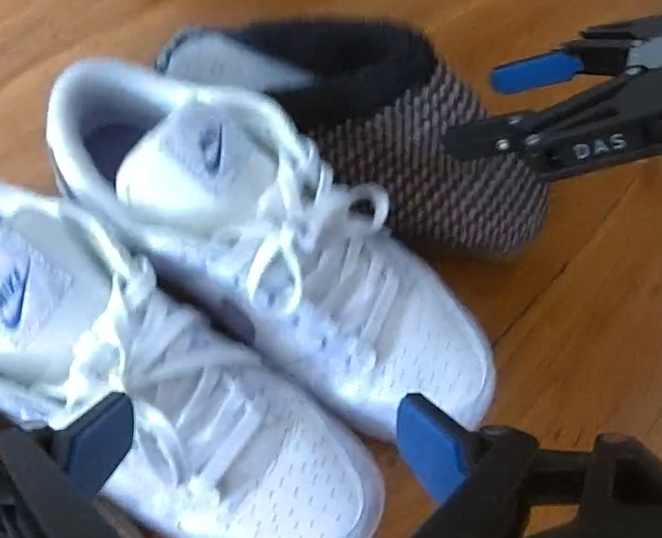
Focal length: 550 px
> Please verify whether the lens is less than 20 cm from pixel x=436, y=534.
1: No
2: Yes
2: Yes
> Say which is nearer to the lens: pixel x=431, y=200 or pixel x=474, y=63.
1: pixel x=431, y=200
2: pixel x=474, y=63
1: pixel x=431, y=200
> Taking pixel x=437, y=93 as the closer one, how much farther is pixel x=613, y=352?
1: 5 cm
2: 8 cm
3: 18 cm
4: 12 cm
2: 8 cm
> I'm trying to figure out if pixel x=66, y=517 or pixel x=618, y=379 is closer to the camera. Which?
1: pixel x=618, y=379
2: pixel x=66, y=517
2: pixel x=66, y=517
